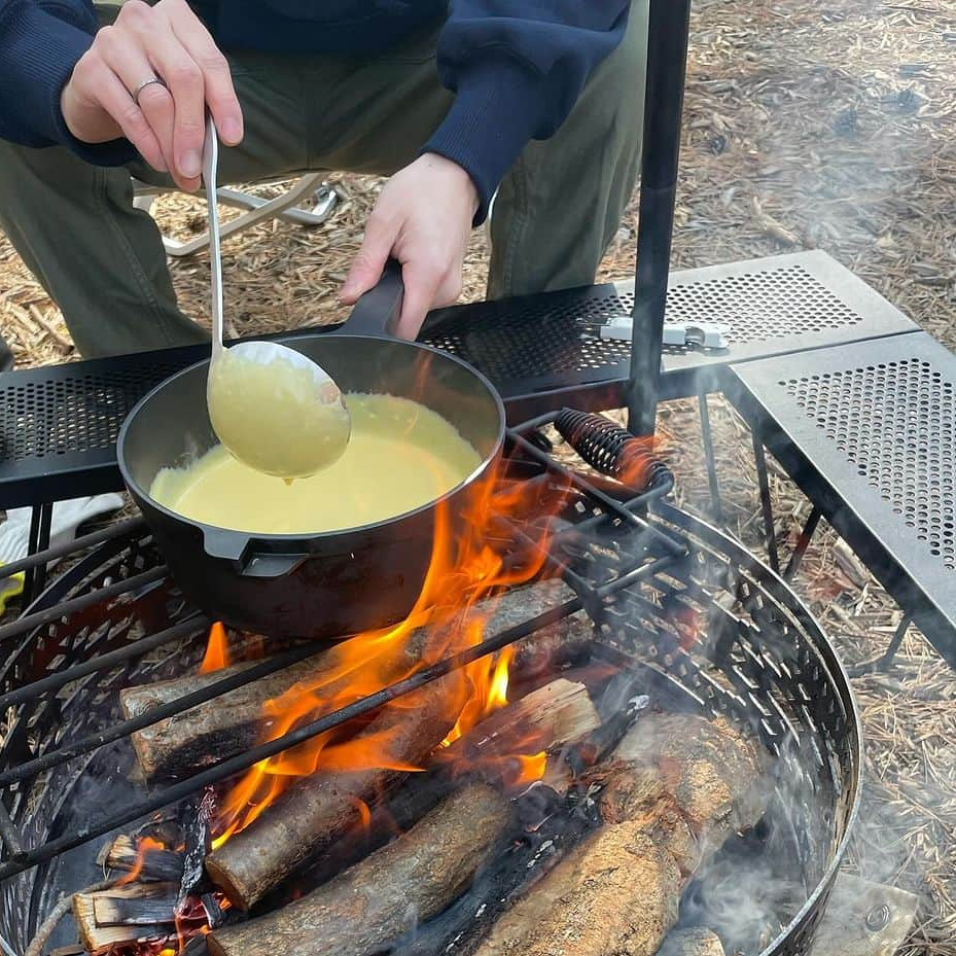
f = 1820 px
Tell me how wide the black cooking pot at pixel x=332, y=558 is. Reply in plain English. I'd say 202 millimetres.
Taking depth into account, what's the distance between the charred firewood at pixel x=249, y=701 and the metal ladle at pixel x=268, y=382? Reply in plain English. The distance is about 230 millimetres.
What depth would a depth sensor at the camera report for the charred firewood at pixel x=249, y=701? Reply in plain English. That's 1173 millimetres.
